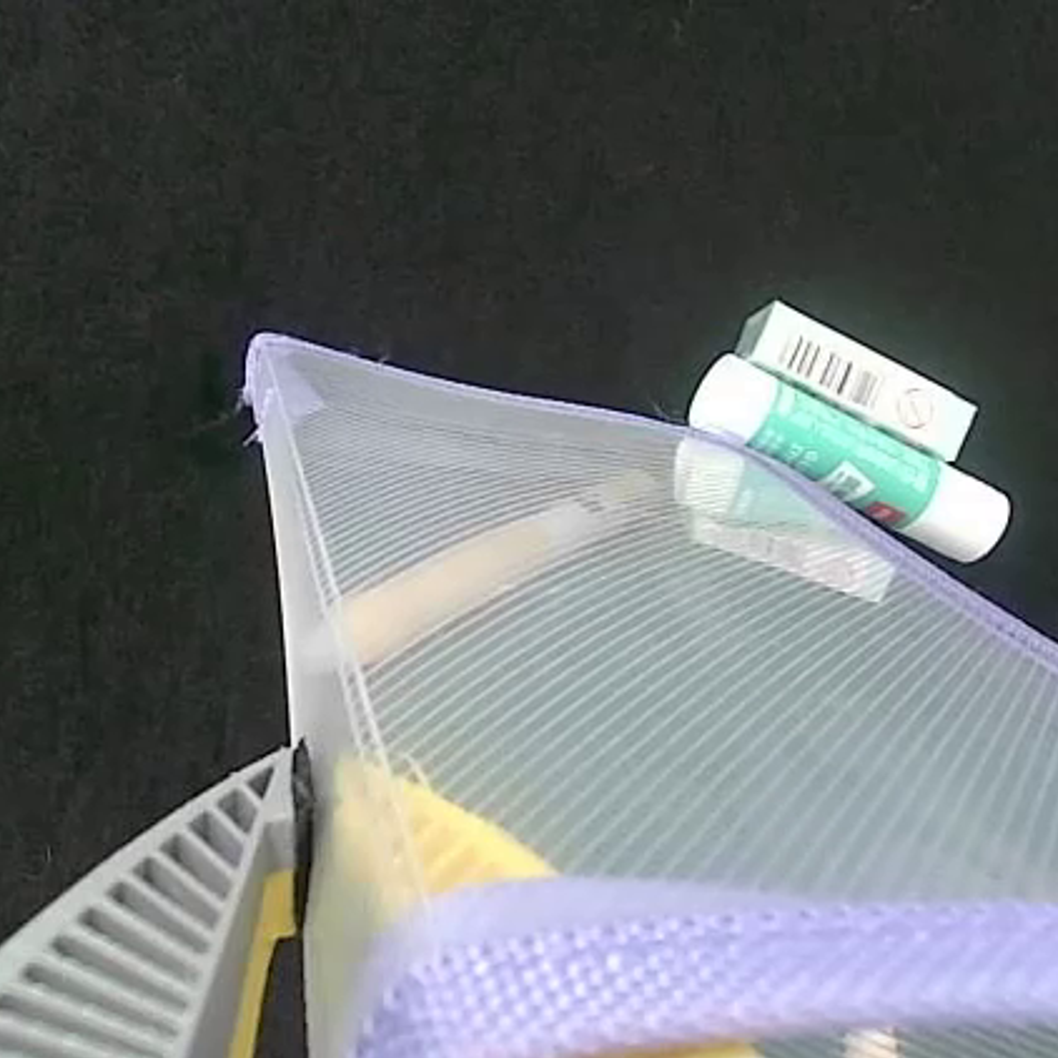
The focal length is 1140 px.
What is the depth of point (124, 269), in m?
0.259
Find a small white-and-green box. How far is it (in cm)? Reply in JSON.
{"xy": [863, 382], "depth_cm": 29.1}
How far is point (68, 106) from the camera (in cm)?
25.8
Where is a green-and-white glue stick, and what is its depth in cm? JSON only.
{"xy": [841, 457], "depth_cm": 29.1}
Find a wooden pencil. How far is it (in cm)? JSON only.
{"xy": [465, 585], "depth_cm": 21.5}
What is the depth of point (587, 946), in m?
0.085
